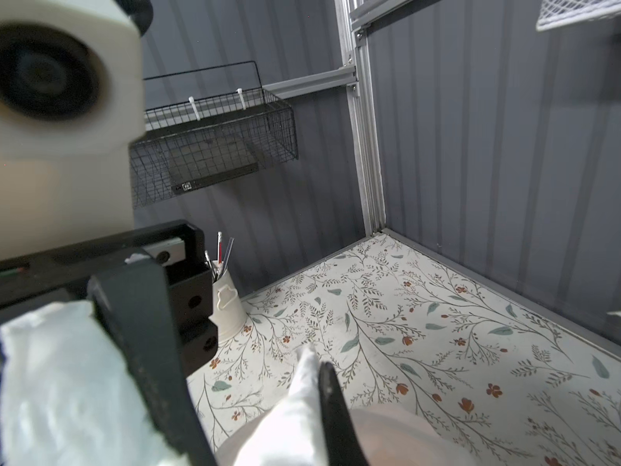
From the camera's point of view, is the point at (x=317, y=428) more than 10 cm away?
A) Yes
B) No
B)
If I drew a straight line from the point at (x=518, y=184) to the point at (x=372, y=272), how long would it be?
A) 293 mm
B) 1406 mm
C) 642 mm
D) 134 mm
A)
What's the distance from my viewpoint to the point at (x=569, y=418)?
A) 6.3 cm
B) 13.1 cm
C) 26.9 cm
C)
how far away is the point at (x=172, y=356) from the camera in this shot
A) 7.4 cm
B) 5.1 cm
A)
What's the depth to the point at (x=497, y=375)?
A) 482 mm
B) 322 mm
B)
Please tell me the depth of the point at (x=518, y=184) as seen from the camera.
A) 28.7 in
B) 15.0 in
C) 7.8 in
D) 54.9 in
B)
